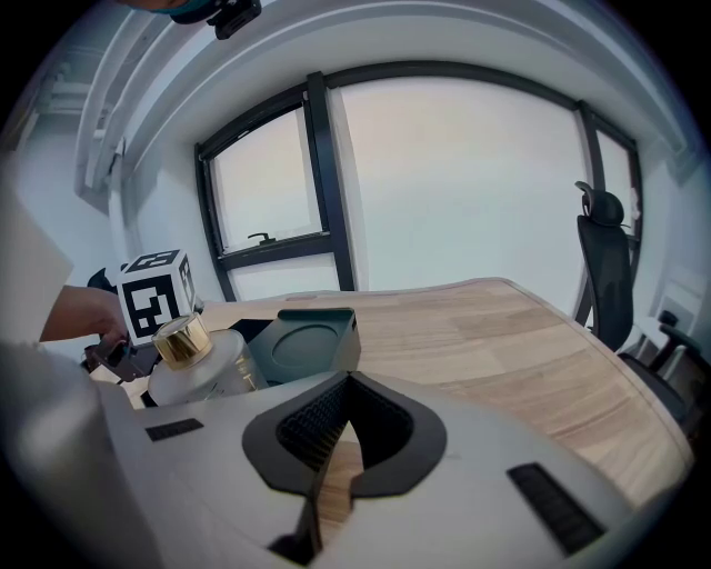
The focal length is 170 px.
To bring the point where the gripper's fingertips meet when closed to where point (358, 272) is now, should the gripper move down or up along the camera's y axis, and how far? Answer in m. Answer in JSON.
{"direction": "up", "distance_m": 0.126}

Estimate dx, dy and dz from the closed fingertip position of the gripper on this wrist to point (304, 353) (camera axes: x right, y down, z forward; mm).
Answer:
(-47, 21, 68)

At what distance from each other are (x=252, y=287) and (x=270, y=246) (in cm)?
33.2

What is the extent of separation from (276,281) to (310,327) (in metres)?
0.825

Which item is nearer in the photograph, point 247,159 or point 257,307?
point 257,307

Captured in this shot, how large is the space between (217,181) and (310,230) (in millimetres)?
756

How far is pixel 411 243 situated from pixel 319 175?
0.527 m

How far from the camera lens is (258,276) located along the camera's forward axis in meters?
0.949

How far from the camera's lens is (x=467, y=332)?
0.838 ft

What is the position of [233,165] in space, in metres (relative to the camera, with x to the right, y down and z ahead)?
(-0.716, -0.728, 0.738)

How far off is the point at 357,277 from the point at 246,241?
0.720 metres

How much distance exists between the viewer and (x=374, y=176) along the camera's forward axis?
684 mm

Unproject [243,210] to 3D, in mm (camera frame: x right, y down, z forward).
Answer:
(-652, -454, 837)

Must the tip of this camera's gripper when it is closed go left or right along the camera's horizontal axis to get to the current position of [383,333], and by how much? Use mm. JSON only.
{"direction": "right", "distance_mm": 61}

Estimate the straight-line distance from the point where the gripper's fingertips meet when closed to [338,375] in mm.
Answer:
9

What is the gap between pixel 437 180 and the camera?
2.098 ft

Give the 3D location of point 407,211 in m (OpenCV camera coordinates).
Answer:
(0.243, -0.349, 0.716)

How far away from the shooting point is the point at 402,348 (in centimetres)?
25.5

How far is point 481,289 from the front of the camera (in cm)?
39.2

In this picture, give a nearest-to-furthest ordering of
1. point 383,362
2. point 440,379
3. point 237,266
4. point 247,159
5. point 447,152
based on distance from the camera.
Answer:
point 440,379
point 383,362
point 447,152
point 247,159
point 237,266

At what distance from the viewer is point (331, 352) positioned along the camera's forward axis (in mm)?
172

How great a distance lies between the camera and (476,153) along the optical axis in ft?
1.809

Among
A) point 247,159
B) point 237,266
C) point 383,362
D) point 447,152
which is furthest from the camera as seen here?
point 237,266

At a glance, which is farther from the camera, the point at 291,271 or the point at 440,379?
the point at 291,271

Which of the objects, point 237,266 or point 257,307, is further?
point 237,266

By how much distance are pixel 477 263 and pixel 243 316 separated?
101.8 cm

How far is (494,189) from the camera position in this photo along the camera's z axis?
0.590 m
